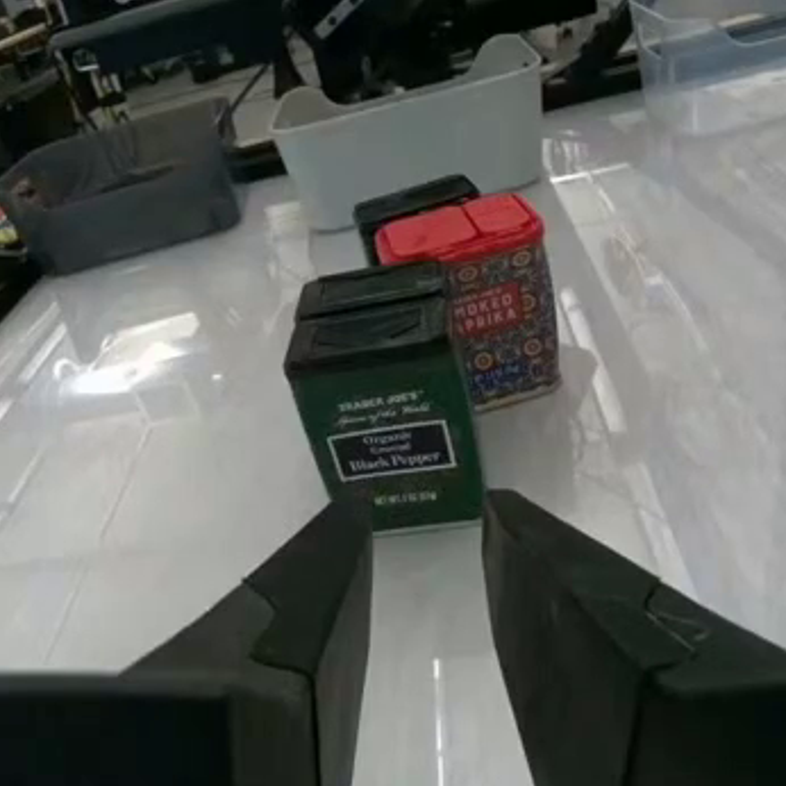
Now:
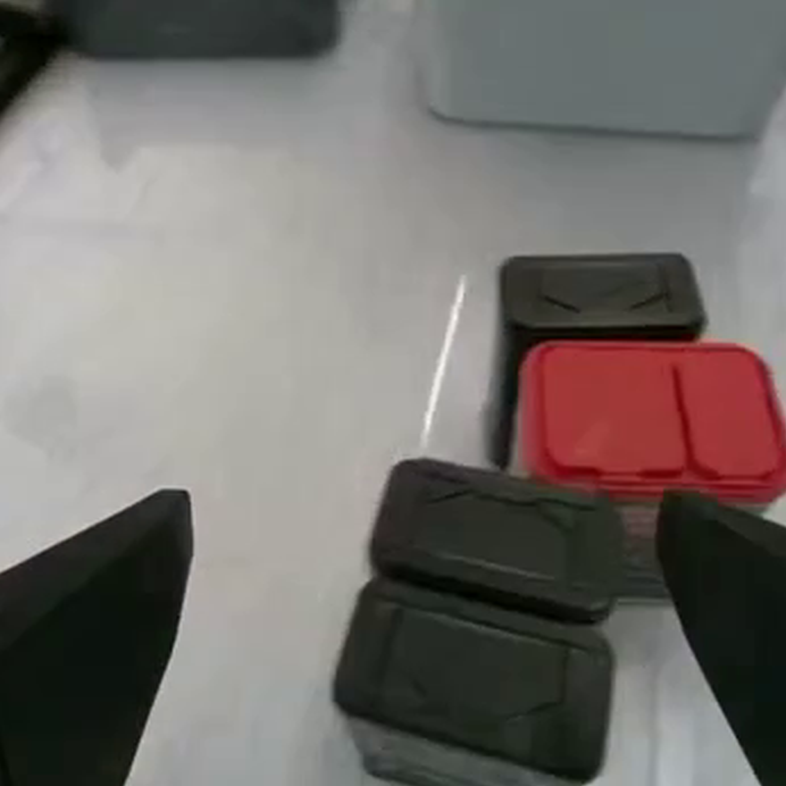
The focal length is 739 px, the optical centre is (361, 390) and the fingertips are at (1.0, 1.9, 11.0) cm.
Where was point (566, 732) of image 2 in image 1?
[424, 333]
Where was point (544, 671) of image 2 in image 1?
[406, 317]
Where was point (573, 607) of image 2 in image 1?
[420, 294]
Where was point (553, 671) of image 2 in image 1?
[412, 316]
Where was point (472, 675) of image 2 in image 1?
[365, 331]
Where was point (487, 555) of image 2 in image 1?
[365, 293]
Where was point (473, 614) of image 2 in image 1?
[361, 313]
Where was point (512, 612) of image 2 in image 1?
[385, 306]
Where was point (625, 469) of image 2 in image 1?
[441, 245]
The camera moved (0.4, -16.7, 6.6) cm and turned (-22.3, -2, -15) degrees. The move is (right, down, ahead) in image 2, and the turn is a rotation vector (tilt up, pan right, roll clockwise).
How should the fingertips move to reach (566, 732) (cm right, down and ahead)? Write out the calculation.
Match in image 1: (424, 333)
Lens distortion: small
Without the rotation = (424, 333) rotated by (22.3, 2, 15) degrees = (513, 46)
Parallax in y = 46 − 732 = -686 px
Pixels from centre = 46 − 390 = -344 px
Depth = (focal length × move down − pixels from centre × move ahead) ÷ parallax = (739 × (-16.7) − (-344) × 6.6) ÷ (-686) = (-12341.3 − (-2270.4)) ÷ (-686) = -10070.9 ÷ (-686) = 14.7 cm
Right of the camera = (x − centre x) × depth ÷ focal length = (566 − 361) × 14.7 ÷ 739 = 4.1 cm
Down from the camera = (y − centre y) × depth ÷ focal length = (732 − 390) × 14.7 ÷ 739 = 6.8 cm
From the fingertips = (right, down, depth) − fingertips = (4.1, 6.8, 14.7) − (1.0, 1.9, 11.0) = (3.1, 4.9, 3.7) cm
Would the fingertips close on that exact spot? no
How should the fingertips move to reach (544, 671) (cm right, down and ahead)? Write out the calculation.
Match in image 1: (406, 317)
Lens distortion: small
Without the rotation = (406, 317) rotated by (22.3, 2, 15) degrees = (500, 22)
Parallax in y = 22 − 671 = -649 px
Pixels from centre = 22 − 390 = -368 px
Depth = (focal length × move down − pixels from centre × move ahead) ÷ parallax = (739 × (-16.7) − (-368) × 6.6) ÷ (-649) = (-12341.3 − (-2428.8)) ÷ (-649) = -9912.5 ÷ (-649) = 15.3 cm
Right of the camera = (x − centre x) × depth ÷ focal length = (544 − 361) × 15.3 ÷ 739 = 3.8 cm
Down from the camera = (y − centre y) × depth ÷ focal length = (671 − 390) × 15.3 ÷ 739 = 5.8 cm
From the fingertips = (right, down, depth) − fingertips = (3.8, 5.8, 15.3) − (1.0, 1.9, 11.0) = (2.8, 3.9, 4.3) cm
Would the fingertips close on that exact spot? no
